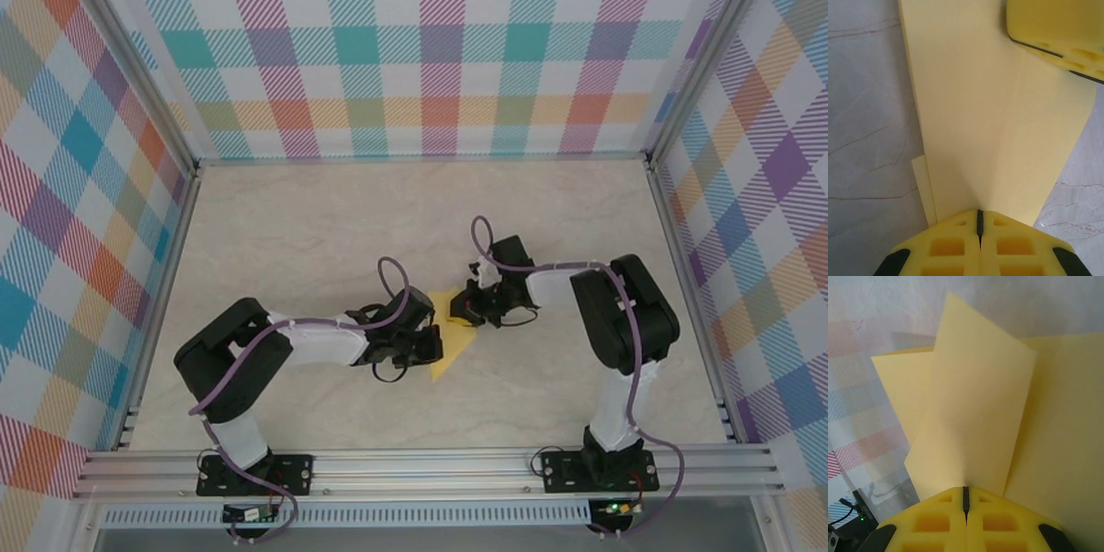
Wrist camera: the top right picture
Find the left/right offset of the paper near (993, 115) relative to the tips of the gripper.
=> Right by 0.2 in
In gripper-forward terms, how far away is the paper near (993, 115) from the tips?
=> Approximately 0.6 in
